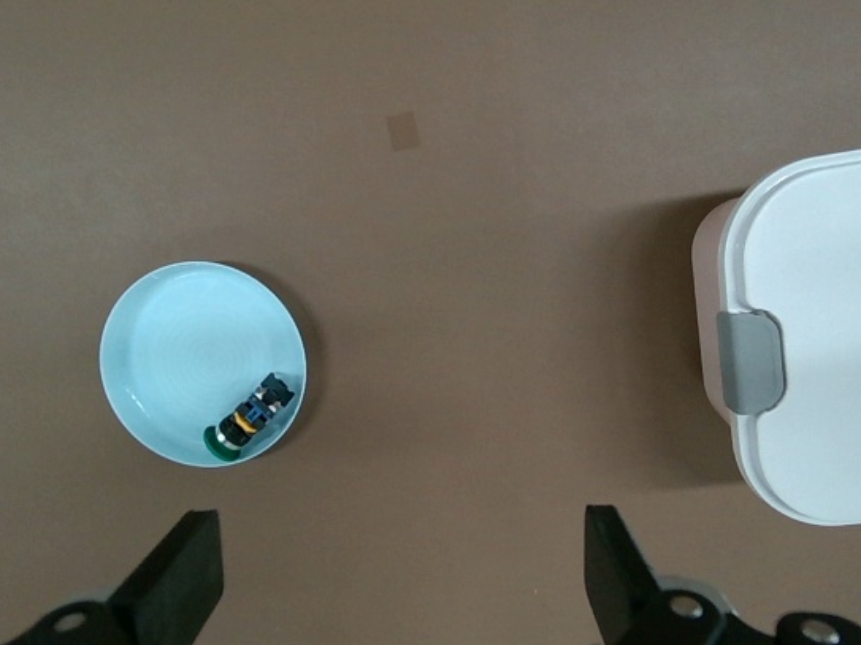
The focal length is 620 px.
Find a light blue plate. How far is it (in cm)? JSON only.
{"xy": [195, 333], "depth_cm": 55.2}
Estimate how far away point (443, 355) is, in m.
0.545
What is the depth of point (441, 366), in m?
0.547
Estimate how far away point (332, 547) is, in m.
0.572
